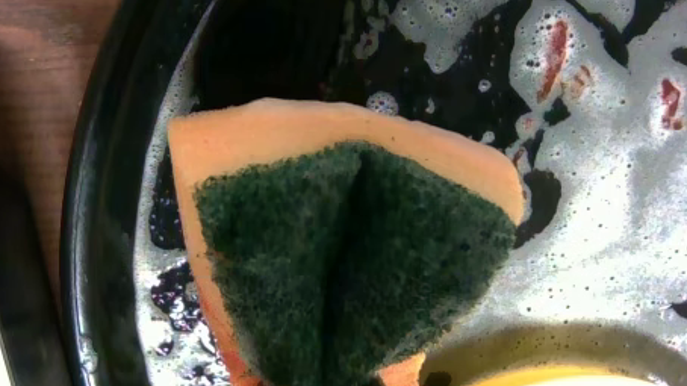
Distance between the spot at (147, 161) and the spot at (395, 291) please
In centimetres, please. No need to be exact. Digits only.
9

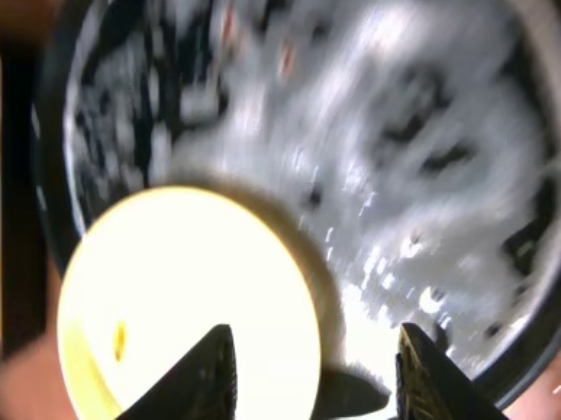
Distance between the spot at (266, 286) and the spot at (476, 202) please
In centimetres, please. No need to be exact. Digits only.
13

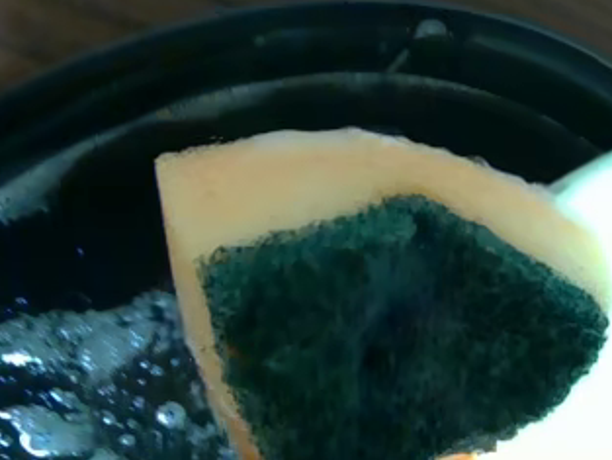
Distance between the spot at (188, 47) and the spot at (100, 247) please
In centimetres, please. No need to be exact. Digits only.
5

